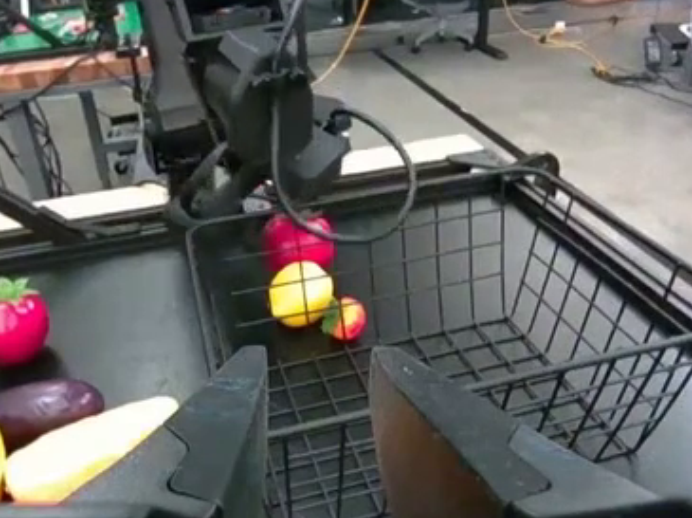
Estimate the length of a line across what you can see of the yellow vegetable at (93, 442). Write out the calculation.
Actual size ≈ 11.8 cm
Opposite edges: (11, 492), (170, 397)
Size in pixels = √((170 - 11)² + (492 - 397)²) = 185 px
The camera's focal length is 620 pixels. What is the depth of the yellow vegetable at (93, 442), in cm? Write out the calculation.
Depth = focal length · actual size / size in pixels = 620 · 11.8 / 185 = 39.5 cm
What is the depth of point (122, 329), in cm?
56.2
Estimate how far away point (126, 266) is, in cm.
66.0
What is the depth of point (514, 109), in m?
3.312
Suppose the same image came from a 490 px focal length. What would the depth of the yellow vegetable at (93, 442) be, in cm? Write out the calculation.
Depth = focal length · actual size / size in pixels = 490 · 11.8 / 185 = 31.3 cm
